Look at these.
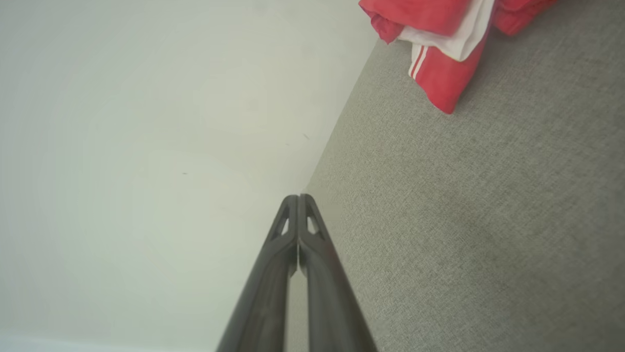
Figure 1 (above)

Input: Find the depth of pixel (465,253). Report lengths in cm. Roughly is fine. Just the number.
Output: 16
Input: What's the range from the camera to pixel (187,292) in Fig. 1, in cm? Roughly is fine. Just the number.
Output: 68
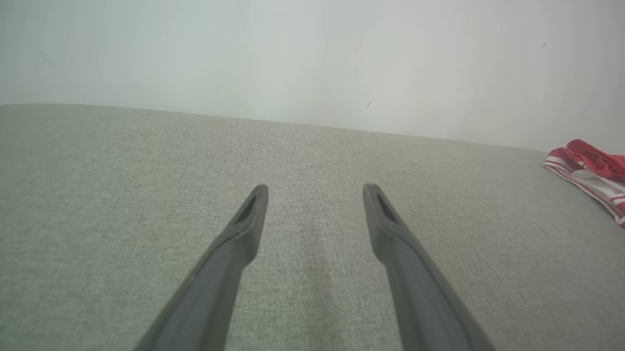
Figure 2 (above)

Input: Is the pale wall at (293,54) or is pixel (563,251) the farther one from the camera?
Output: pale wall at (293,54)
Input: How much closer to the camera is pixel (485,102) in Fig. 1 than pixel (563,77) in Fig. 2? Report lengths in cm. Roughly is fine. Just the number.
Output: 38
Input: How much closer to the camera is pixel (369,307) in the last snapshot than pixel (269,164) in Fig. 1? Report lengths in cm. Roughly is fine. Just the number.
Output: 47
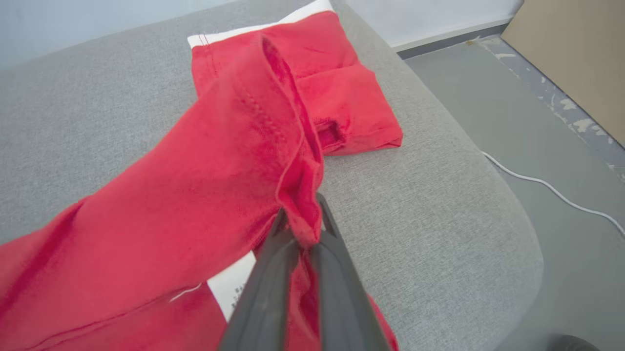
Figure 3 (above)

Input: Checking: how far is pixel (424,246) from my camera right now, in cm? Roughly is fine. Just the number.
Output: 19
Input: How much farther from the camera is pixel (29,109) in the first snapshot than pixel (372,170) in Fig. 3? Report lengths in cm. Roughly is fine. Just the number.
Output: 21
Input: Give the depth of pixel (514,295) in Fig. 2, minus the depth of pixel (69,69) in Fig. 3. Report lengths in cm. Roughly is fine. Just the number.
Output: -9
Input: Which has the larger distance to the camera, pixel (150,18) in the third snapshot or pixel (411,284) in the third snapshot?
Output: pixel (150,18) in the third snapshot
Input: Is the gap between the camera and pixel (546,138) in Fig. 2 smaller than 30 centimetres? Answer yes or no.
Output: No.
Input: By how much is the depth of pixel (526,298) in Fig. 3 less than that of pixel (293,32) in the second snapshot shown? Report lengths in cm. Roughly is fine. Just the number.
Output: 24
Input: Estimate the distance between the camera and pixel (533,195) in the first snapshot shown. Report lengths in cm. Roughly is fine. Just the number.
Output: 14
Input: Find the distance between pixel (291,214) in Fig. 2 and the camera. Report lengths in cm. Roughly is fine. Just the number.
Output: 18
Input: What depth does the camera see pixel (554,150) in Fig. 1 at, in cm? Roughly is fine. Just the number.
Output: 13
